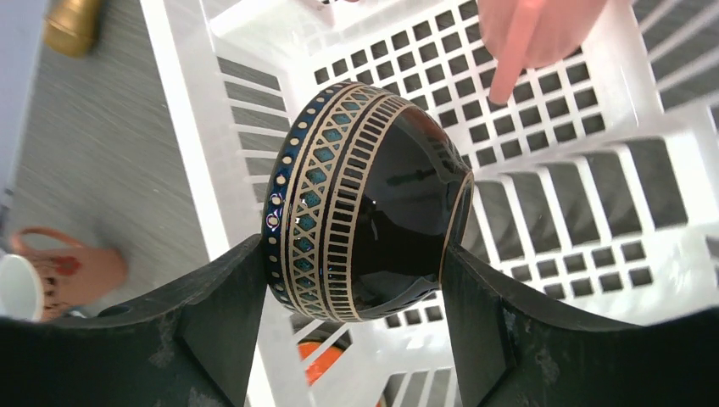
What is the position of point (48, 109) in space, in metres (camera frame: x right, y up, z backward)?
(-0.437, 0.133, -0.507)

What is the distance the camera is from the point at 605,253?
279 millimetres

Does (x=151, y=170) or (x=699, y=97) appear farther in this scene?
(x=151, y=170)

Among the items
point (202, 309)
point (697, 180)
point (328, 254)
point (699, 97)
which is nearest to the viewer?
point (202, 309)

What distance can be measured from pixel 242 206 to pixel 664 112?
11.43 inches

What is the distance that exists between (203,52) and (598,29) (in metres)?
0.29

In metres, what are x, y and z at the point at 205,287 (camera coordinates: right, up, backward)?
(-0.039, -0.021, -0.091)

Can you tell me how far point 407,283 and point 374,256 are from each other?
19mm

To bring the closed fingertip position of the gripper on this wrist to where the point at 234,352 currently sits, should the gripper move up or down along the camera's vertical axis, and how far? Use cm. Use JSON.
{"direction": "down", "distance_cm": 2.6}

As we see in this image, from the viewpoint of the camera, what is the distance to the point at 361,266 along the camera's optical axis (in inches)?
4.89

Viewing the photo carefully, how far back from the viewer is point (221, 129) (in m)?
0.26

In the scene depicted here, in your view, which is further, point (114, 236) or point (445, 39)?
point (114, 236)

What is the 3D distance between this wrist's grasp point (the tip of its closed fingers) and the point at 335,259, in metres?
0.03

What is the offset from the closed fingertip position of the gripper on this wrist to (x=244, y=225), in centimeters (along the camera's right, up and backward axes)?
(-7.7, 0.3, -10.2)

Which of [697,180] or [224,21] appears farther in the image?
[224,21]

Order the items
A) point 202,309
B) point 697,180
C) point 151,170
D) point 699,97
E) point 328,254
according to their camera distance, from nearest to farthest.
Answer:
point 202,309
point 328,254
point 697,180
point 699,97
point 151,170

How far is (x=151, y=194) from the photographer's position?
1.476ft

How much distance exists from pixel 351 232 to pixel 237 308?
0.04 metres

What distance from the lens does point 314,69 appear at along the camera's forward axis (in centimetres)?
34.9

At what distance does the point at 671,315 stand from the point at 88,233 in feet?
2.10

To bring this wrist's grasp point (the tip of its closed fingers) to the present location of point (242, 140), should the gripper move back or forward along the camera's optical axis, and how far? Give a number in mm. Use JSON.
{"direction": "forward", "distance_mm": 122}

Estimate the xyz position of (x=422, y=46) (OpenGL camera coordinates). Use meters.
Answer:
(0.052, 0.136, -0.312)

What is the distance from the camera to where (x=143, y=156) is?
450mm

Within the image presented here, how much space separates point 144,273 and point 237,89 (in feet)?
1.02

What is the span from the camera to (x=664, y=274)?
0.863 feet

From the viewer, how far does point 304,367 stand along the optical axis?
26.3cm

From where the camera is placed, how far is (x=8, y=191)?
55.3cm
